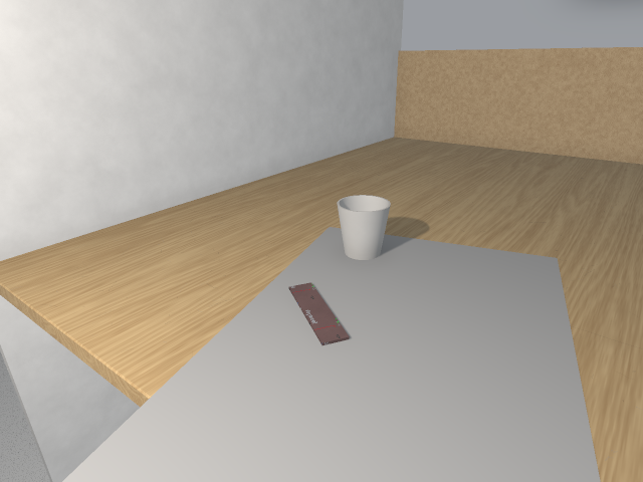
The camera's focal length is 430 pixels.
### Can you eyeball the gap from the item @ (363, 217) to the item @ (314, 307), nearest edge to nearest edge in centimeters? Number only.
11

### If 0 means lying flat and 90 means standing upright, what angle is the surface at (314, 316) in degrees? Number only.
1

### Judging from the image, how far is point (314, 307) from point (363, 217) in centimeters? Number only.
18

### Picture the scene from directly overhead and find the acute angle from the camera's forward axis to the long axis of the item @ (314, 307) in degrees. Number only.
19

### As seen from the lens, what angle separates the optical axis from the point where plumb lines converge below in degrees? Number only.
66

